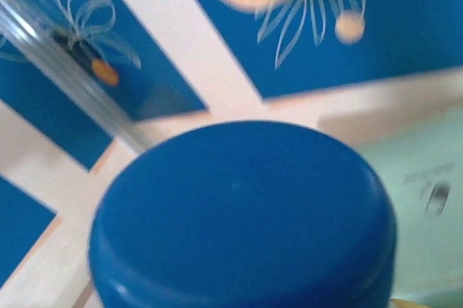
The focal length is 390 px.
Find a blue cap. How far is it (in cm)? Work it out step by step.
Location: (242, 255)
Opposite edges: (92, 271), (392, 271)
Size in pixels = 392 - 92 = 300 px
Real size: about 4.4 cm
Depth = focal length * real size / size in pixels = 390 * 4.4 / 300 = 5.7 cm
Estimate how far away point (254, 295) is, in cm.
4.9
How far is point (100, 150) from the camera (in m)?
0.84
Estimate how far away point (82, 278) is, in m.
0.82
